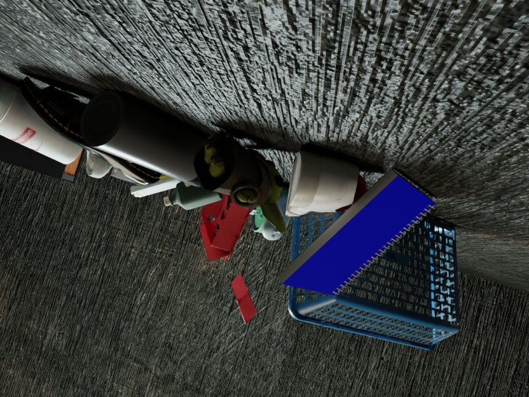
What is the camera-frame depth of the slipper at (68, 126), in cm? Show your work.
Edges: (22, 79), (150, 183)
Physical span across the line of sight ≈ 26.5 cm
Apparent span = √((150 - 22)² + (183 - 79)²) = 165 px
Focal length ≈ 580 px
Distance = focal length × physical span / apparent span = 580 × 26.5 / 165 = 93.2 cm
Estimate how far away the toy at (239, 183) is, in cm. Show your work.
Edges: (193, 164), (283, 216)
Physical span across the line of sight ≈ 15.3 cm
Apparent span = √((283 - 193)² + (216 - 164)²) = 104 px
Distance = focal length × physical span / apparent span = 580 × 15.3 / 104 = 85.3 cm
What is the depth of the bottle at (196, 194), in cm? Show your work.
Edges: (170, 191), (219, 201)
Physical span across the line of sight ≈ 11.5 cm
Apparent span = √((219 - 170)² + (201 - 191)²) = 50 px
Distance = focal length × physical span / apparent span = 580 × 11.5 / 50 = 133.4 cm
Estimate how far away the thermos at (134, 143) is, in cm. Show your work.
Edges: (83, 110), (195, 154)
Physical span across the line of sight ≈ 18.4 cm
Apparent span = √((195 - 83)² + (154 - 110)²) = 120 px
Distance = focal length × physical span / apparent span = 580 × 18.4 / 120 = 88.9 cm
